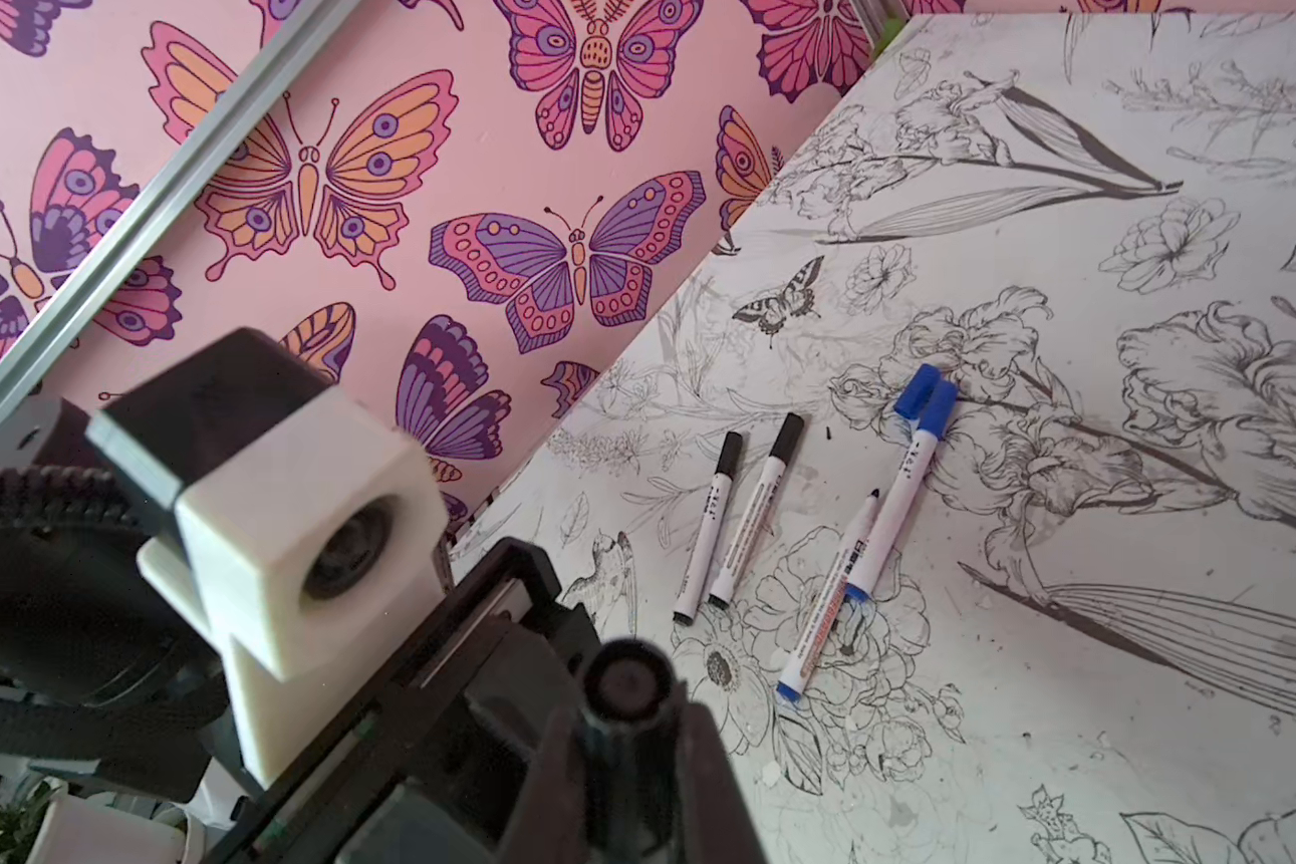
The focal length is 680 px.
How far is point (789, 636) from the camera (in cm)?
40.9
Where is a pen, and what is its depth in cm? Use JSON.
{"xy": [731, 442], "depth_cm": 51.3}
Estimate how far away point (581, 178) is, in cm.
69.3
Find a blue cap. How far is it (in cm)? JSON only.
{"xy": [925, 379], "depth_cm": 43.1}
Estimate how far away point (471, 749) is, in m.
0.149
